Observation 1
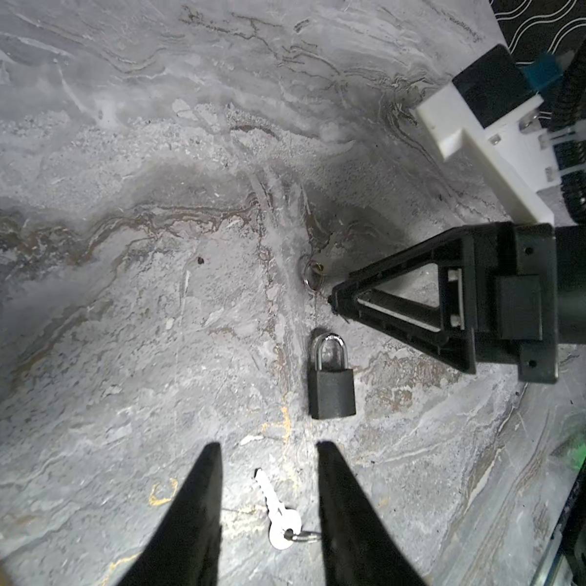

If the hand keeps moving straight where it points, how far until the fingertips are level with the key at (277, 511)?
5.1cm

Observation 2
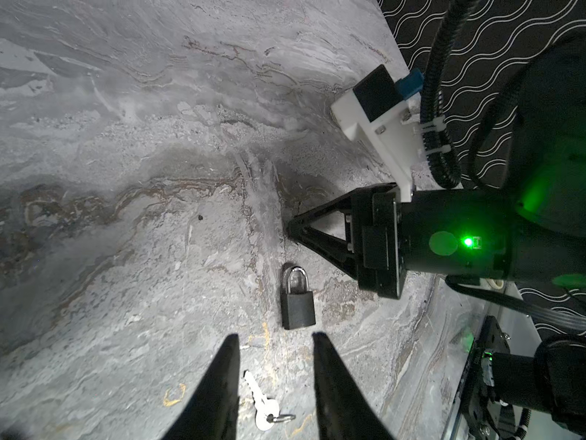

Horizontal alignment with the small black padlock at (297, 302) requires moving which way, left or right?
Right

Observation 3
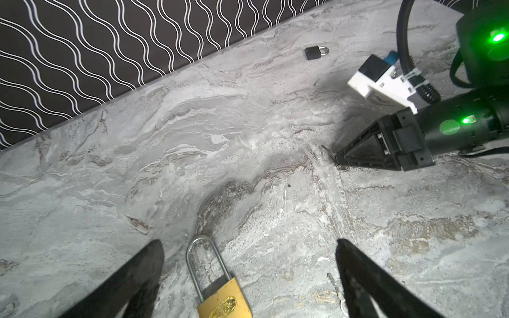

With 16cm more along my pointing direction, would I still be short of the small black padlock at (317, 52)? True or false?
True

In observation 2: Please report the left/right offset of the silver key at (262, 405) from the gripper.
Left 1.2cm

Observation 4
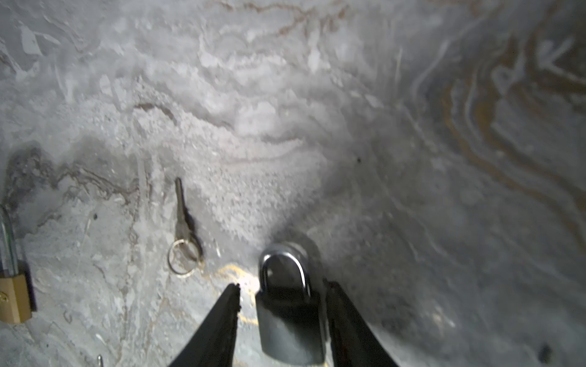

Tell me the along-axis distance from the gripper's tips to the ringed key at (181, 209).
4.6cm

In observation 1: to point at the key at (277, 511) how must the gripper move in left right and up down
Right 0.4cm / down 11.3cm

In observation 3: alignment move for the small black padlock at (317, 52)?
Right 16.0cm / up 8.9cm

